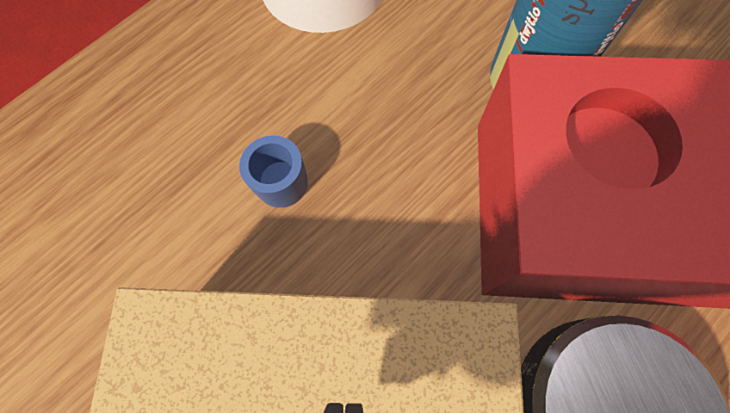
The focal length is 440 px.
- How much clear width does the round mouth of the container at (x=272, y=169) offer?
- 2.4 centimetres
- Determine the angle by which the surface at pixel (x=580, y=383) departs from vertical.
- 90°
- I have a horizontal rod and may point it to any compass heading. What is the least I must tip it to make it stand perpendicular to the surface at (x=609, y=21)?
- 0°
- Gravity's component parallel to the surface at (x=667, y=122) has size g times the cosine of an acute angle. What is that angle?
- 0°
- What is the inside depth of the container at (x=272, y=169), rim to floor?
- 2.3 centimetres
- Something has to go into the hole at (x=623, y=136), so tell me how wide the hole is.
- 4.9 centimetres
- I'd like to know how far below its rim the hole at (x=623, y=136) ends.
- 1.7 centimetres
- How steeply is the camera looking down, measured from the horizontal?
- 72°
